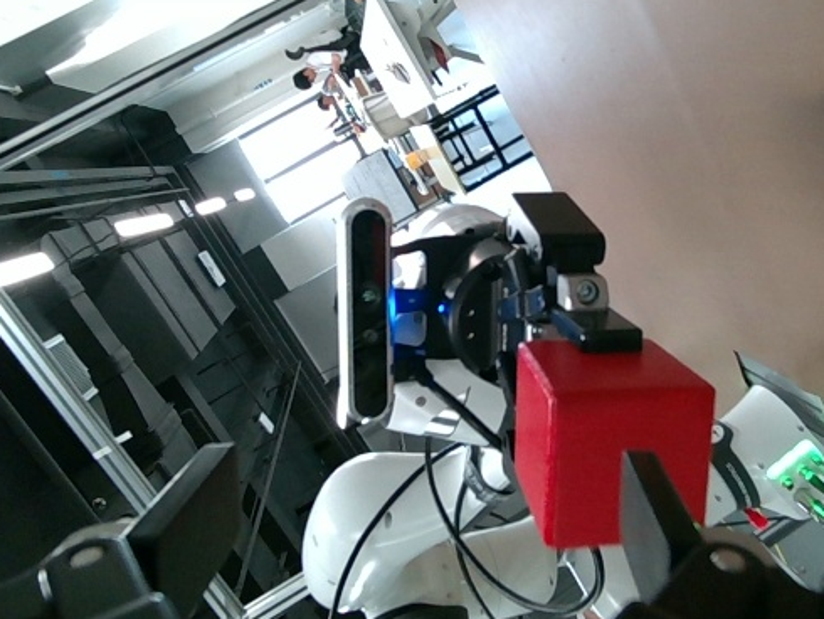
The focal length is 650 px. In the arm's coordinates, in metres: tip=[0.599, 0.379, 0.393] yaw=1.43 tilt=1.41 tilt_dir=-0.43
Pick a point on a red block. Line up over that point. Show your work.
Red block: at (589, 409)
Spot straight below the gripper: right of the image
Offset right in the image: about 0.017 m, ignoring height (the point only appears left of the landing spot because of the viewpoint)
Offset up in the image: about -0.064 m
Image right, in the arm's axes = (cos(yaw), sin(yaw)) = (cos(1.43), sin(1.43)) = (0.140, 0.990)
Image up, in the arm's axes = (-sin(yaw), cos(yaw)) = (-0.990, 0.140)
Move = offset right * image right + offset up * image up = 0.017 * (0.140, 0.990) + (-0.064) * (-0.990, 0.140) = (0.066, 0.008) m
New position = tip + move = (0.599, 0.379) + (0.066, 0.008) = (0.665, 0.387) m
Length of the move = sqrt(0.066^2 + 0.008^2) = 0.066 m
Lined up already (within 0.02 m)? 0.066 >= 0.02, so no
